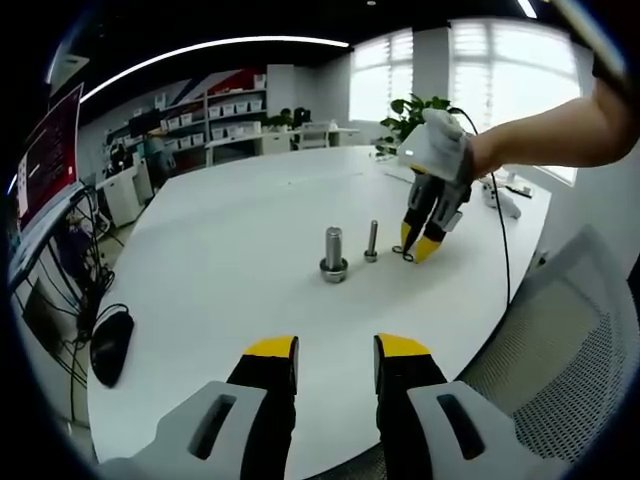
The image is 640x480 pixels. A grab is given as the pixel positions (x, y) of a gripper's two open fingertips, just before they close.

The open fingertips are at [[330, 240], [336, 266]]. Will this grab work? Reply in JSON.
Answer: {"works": true}

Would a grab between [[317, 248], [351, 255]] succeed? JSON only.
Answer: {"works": true}

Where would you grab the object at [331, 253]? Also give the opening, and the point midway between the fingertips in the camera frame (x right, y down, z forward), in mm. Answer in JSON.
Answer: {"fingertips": [[308, 259], [358, 249]], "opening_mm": 63, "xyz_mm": [2, 13, 253]}

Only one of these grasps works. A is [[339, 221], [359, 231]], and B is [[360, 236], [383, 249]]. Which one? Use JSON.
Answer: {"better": "B", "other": "misses"}

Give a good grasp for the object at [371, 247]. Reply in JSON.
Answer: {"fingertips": [[355, 241], [387, 242]]}

